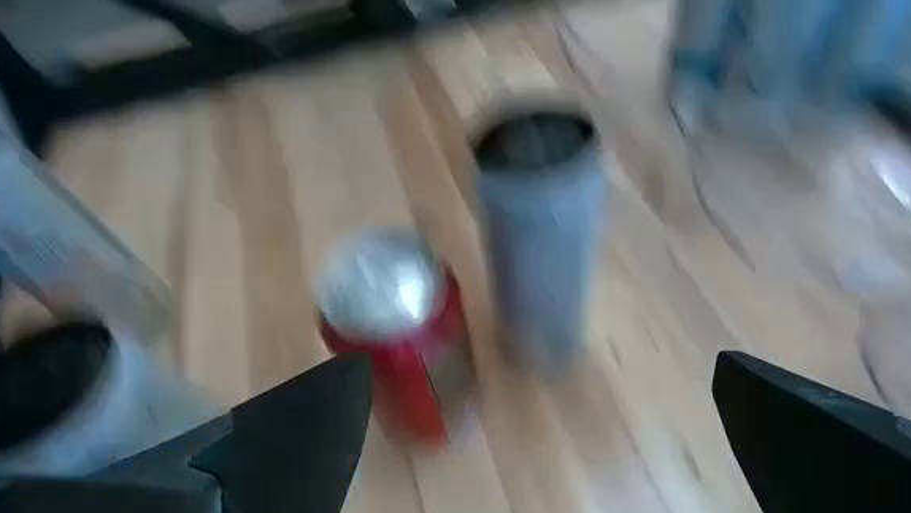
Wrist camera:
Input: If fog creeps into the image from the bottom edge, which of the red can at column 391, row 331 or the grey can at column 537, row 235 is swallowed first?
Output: the red can
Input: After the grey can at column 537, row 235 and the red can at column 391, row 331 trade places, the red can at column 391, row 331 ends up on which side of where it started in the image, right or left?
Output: right
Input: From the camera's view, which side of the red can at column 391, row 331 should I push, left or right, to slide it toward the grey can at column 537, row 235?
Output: left
